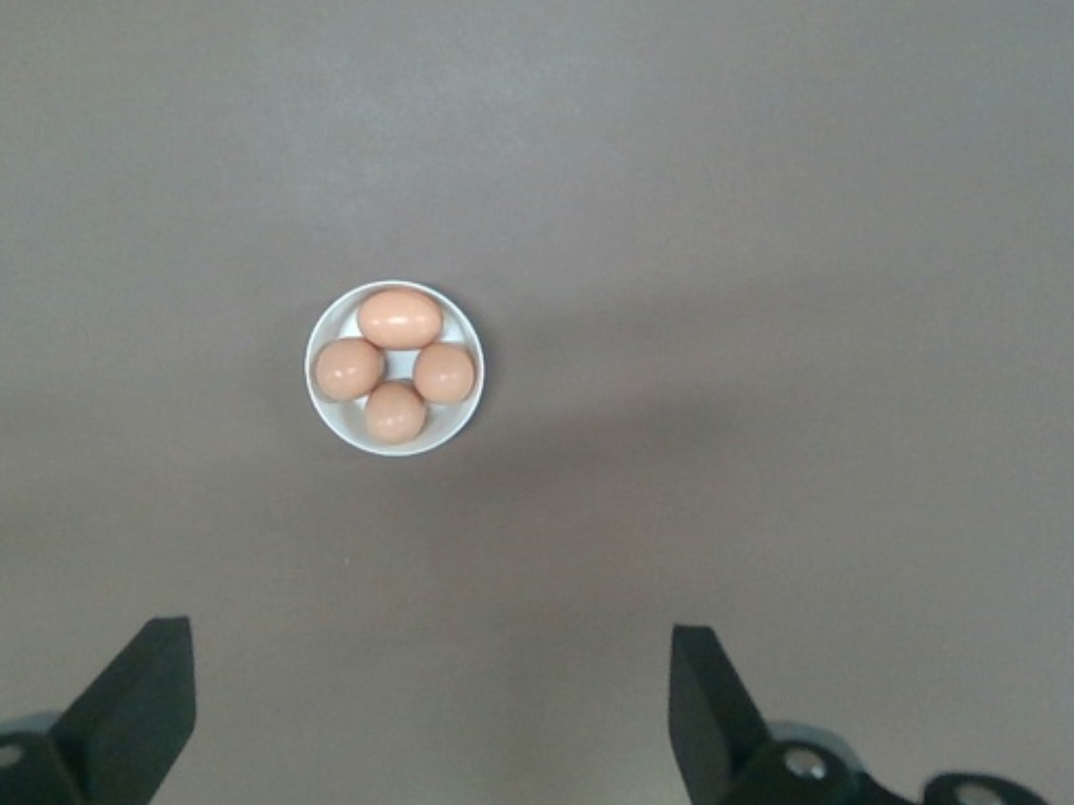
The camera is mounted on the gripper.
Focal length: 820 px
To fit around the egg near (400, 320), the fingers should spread 40 mm.
